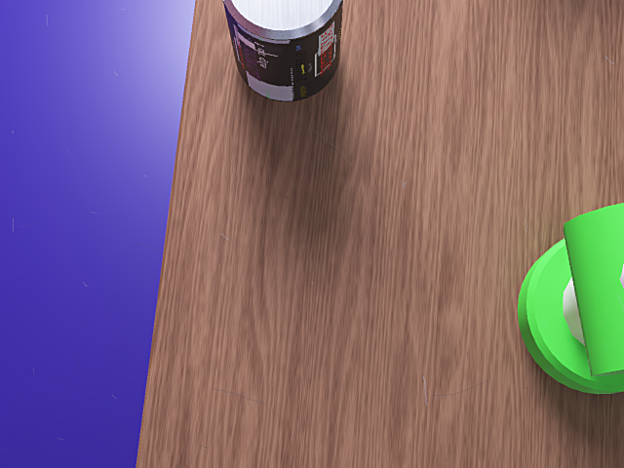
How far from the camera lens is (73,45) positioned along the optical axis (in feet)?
4.420

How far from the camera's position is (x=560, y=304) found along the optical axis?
0.591 m

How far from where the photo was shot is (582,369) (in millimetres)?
582

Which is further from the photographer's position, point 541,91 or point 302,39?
point 541,91

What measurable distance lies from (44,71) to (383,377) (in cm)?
90.0

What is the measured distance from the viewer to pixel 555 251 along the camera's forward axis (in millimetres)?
600

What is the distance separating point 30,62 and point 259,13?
0.877 m

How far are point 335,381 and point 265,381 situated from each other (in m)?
0.046

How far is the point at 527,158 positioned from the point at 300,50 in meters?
0.183

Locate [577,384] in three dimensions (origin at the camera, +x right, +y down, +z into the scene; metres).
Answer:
(0.166, 0.094, 0.588)

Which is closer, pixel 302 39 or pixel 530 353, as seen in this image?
pixel 302 39

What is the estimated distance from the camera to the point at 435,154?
65.0 cm

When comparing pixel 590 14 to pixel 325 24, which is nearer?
pixel 325 24

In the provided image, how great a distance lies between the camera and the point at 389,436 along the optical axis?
60.7 centimetres

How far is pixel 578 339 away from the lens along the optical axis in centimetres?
58.5

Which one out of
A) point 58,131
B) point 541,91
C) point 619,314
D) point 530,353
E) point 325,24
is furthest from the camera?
point 58,131

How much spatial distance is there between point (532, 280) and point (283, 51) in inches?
8.38

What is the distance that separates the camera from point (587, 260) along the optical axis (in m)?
0.510

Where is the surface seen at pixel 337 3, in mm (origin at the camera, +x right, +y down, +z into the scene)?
(15, -137, 559)

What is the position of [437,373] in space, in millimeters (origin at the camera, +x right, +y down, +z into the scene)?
(82, 92, 616)

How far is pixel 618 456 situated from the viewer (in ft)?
1.981

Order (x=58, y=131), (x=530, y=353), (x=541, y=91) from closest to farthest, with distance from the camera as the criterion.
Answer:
1. (x=530, y=353)
2. (x=541, y=91)
3. (x=58, y=131)

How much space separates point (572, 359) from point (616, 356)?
9.1cm
